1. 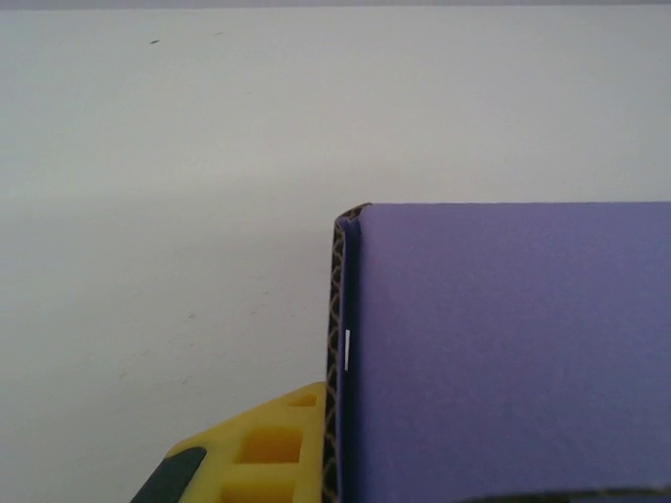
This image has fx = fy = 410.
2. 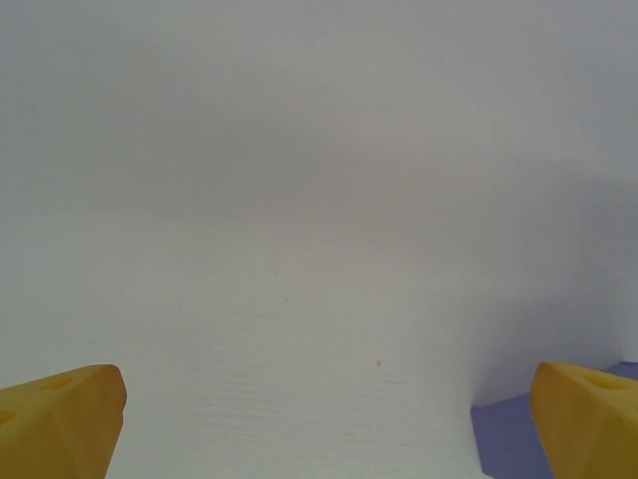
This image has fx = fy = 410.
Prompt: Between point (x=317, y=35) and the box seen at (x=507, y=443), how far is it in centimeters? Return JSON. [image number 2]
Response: {"answer_cm": 30.2}

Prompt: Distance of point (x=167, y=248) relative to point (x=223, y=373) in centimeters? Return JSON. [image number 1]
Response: {"answer_cm": 6.2}

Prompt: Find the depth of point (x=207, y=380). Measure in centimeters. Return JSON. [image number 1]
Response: {"answer_cm": 14.0}

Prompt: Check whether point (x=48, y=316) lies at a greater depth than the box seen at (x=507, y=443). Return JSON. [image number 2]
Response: {"answer": false}

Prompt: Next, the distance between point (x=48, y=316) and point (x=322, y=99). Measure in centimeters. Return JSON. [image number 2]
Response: {"answer_cm": 21.8}

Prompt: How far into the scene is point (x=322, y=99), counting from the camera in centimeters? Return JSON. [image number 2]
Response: {"answer_cm": 29.1}

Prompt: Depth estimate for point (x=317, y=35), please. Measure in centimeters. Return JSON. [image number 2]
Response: {"answer_cm": 29.9}

